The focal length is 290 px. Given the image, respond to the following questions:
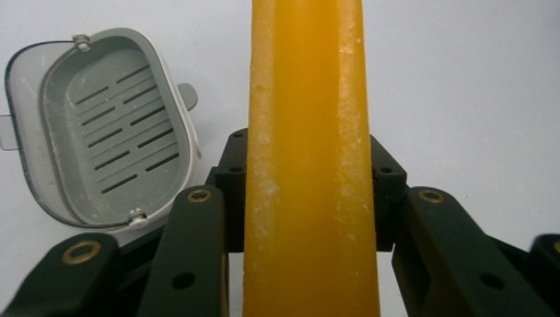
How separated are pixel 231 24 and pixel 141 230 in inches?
7.33

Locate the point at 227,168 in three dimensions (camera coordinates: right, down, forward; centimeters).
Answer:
(-1.6, 0.3, 8.6)

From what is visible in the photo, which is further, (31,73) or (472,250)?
(31,73)

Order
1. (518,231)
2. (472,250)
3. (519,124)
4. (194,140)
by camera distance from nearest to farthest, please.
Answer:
(472,250) → (194,140) → (518,231) → (519,124)

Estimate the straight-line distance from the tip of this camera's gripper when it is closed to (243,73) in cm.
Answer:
15.4

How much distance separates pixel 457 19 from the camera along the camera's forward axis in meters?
0.279

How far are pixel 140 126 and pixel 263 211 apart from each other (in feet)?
0.462

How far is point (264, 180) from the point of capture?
73 mm

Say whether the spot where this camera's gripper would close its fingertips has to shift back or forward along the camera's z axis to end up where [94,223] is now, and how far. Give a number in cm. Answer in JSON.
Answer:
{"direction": "forward", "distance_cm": 5.3}

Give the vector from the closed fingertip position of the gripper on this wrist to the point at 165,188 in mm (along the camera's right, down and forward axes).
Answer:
(-72, 22, 60)

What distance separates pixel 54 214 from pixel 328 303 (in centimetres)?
14.0

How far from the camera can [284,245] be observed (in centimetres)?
6.9

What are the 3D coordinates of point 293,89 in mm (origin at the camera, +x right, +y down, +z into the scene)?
(4, -18, 76)

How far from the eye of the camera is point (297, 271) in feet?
0.223

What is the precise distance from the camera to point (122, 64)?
19.1 centimetres

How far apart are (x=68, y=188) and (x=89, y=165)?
0.059 ft

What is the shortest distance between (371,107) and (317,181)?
19.2 cm

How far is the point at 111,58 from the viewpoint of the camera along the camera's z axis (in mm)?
193

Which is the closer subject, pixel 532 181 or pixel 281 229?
pixel 281 229

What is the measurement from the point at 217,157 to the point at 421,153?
16.6cm

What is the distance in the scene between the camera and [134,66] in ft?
0.619

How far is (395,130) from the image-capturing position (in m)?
0.241

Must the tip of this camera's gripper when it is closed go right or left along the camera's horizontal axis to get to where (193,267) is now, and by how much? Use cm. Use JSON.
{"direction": "left", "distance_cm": 2.1}

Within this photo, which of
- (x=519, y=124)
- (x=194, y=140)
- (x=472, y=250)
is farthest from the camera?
(x=519, y=124)

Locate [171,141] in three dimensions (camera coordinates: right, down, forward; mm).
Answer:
(-66, -10, 174)

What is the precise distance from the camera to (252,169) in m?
0.075
